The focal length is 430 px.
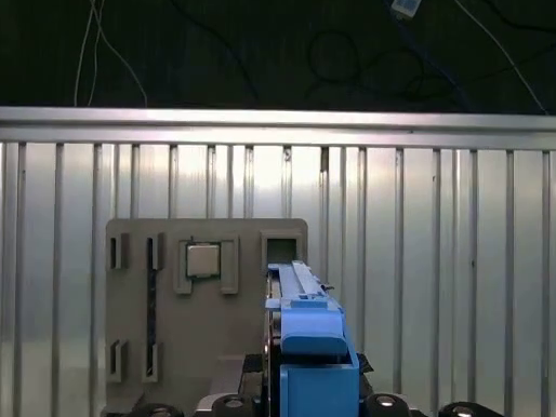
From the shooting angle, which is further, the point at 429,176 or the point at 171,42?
the point at 171,42

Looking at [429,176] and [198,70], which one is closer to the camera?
[429,176]

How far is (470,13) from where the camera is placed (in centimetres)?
131.6

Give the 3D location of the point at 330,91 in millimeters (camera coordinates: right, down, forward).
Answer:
(158, -354, 1298)

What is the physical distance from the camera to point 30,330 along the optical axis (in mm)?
445

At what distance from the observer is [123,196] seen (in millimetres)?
450

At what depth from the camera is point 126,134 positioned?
45.1cm

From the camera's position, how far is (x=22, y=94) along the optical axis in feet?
4.189

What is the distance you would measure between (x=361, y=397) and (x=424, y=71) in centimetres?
134.6

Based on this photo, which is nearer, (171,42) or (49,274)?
(49,274)

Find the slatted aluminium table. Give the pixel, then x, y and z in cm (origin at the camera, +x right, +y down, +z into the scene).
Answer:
(472, 268), at (20.9, 6.5, 46.2)

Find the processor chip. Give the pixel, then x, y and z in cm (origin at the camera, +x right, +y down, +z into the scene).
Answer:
(201,259), at (-7.7, 5.2, 43.2)

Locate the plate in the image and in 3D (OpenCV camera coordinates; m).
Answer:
[136, 300], at (-0.145, 0.095, 0.438)

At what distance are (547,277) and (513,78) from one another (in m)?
1.078

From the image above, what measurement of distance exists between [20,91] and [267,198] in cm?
117.6

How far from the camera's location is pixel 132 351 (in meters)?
0.436

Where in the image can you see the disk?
[309, 361]

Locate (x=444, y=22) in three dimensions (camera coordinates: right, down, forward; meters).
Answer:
(0.509, -0.572, 1.311)

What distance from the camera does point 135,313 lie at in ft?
1.437

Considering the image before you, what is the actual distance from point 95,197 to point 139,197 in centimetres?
4.7

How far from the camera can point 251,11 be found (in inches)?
50.77
